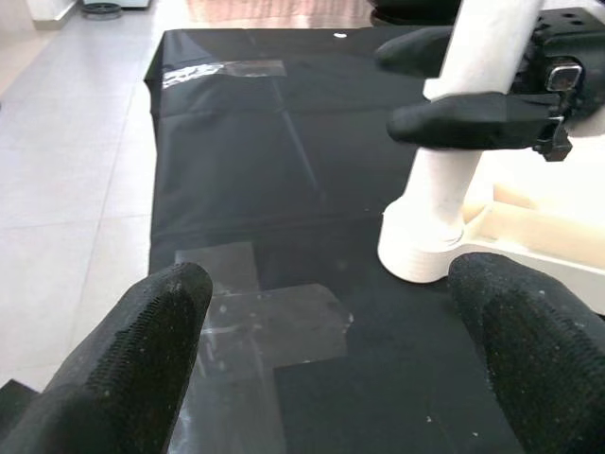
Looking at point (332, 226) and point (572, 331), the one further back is point (332, 226).
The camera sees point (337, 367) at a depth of 24 cm.
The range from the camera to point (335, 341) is 25 cm.
